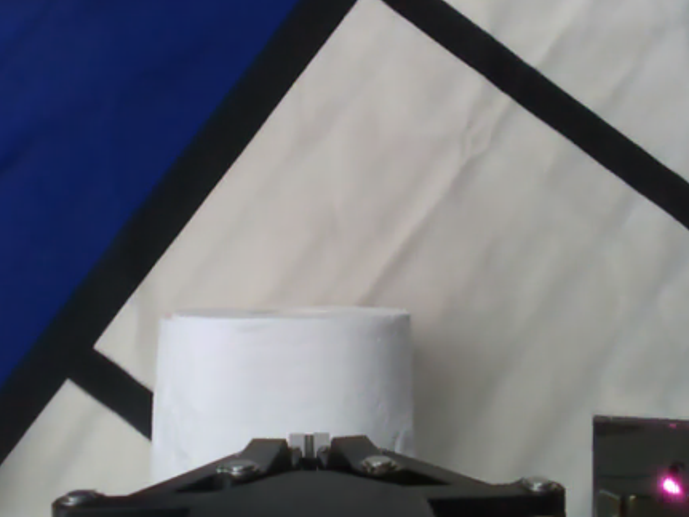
**Which is nearest the camera out of the roll at column 283, row 384 and the surface at column 43, row 516?**
the roll at column 283, row 384

**What is the distance between the camera and the surface at column 5, row 20?**
37.9 cm

**Camera-to-surface at column 35, row 324 range?**
37.7 cm

**Quick check: how far is the surface at column 80, row 479 from the roll at column 283, row 384?**
16.2 cm

**How much distance separates the camera from the surface at column 494, row 130?**
39.8 cm

